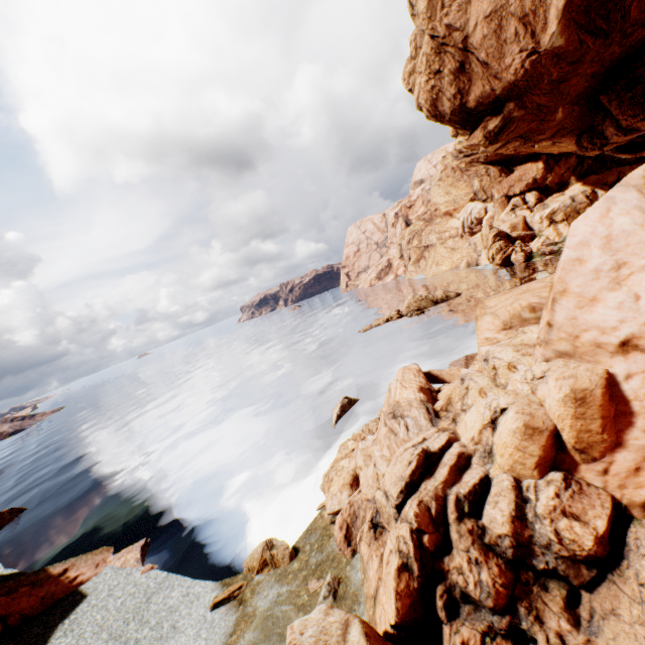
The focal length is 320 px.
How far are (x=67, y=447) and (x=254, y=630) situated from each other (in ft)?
202

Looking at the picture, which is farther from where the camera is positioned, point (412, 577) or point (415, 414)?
point (415, 414)

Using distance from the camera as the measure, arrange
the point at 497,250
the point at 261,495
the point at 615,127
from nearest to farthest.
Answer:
the point at 261,495, the point at 615,127, the point at 497,250

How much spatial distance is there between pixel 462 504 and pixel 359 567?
5.32 m

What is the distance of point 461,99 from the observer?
107ft

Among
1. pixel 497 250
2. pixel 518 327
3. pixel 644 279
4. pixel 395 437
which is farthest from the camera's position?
pixel 497 250

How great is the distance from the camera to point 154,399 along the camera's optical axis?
6756 centimetres

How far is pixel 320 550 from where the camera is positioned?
13.7m

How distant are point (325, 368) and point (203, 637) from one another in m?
30.6

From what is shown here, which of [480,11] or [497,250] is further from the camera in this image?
[497,250]

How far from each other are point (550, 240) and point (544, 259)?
17.4 ft

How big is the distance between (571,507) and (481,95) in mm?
36100

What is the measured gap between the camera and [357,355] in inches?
1645

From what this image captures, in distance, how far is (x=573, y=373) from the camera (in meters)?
7.89

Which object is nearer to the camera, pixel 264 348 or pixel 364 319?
pixel 364 319

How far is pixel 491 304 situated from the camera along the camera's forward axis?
498 inches

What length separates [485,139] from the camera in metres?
34.1

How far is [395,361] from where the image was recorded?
1341 inches

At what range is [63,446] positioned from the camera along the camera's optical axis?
57281 mm

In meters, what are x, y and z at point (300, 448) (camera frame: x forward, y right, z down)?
(23.92, -1.61, 9.38)

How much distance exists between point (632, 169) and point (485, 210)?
25.2 meters

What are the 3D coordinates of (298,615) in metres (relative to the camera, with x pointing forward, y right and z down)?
(11.31, -0.83, 10.27)

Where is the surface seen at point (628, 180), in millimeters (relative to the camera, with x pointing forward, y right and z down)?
(7156, 6787, -3142)
